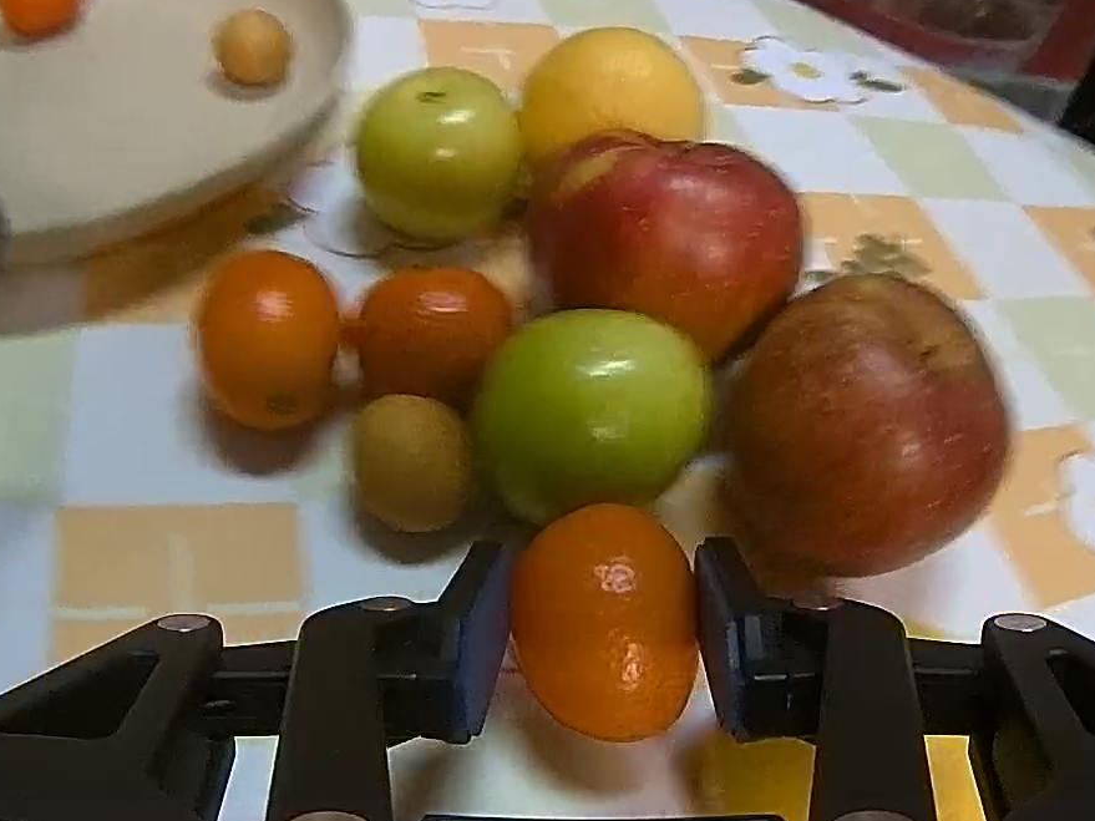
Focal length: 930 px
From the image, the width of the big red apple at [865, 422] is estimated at 6 cm.
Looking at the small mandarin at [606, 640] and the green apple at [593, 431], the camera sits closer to the small mandarin.
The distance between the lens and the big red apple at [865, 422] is 17 cm.
